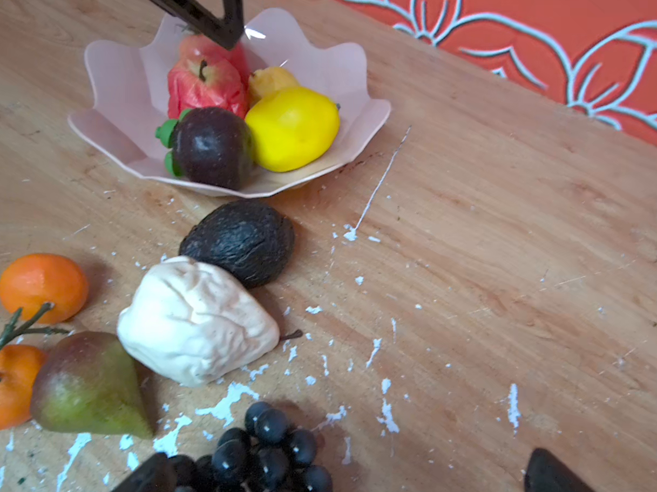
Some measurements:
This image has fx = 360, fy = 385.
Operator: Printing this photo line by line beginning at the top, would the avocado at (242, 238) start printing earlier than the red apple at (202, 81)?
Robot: No.
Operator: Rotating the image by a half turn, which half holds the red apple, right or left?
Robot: Right.
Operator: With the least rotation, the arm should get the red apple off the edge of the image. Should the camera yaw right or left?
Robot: Right.
